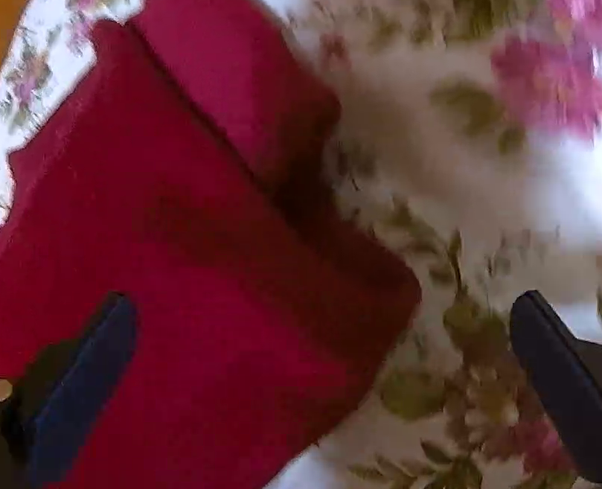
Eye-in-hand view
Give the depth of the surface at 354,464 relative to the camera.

Around 149 millimeters.

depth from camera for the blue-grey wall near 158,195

I can't see the blue-grey wall here.

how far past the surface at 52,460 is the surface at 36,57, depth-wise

266 millimeters behind.

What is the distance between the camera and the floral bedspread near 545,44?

121 millimeters.

